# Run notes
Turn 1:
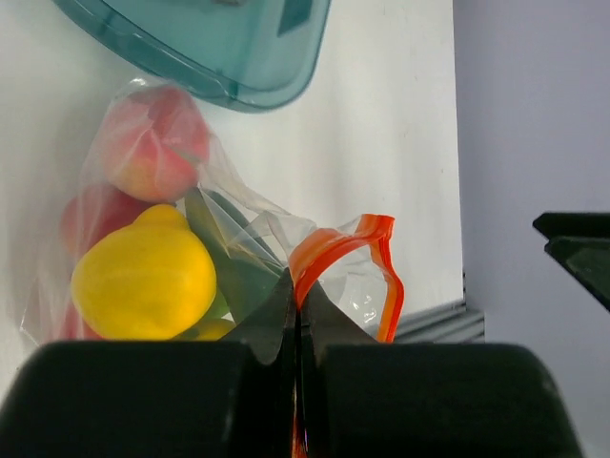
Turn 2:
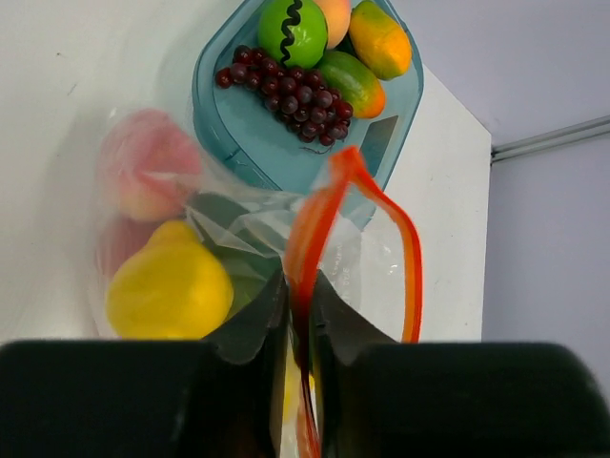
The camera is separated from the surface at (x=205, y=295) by 22 cm.
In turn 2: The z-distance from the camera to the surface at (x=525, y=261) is 80 cm.
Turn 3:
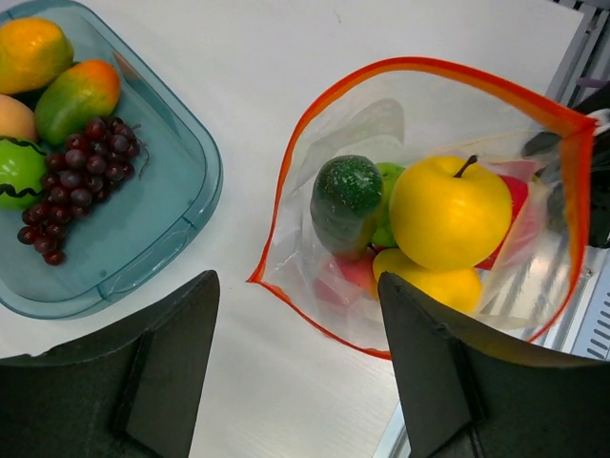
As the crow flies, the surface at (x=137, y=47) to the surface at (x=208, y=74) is 12 cm.
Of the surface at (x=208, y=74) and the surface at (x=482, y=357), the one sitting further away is the surface at (x=208, y=74).
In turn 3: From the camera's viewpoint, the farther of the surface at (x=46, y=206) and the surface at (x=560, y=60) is the surface at (x=560, y=60).
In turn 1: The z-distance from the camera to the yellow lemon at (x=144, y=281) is 20 cm.
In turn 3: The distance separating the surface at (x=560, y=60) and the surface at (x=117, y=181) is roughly 60 cm.
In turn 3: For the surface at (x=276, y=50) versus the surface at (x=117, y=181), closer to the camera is the surface at (x=117, y=181).
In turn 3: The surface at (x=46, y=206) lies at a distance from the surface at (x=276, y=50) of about 35 cm.
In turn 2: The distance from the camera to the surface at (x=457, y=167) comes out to 76 cm.
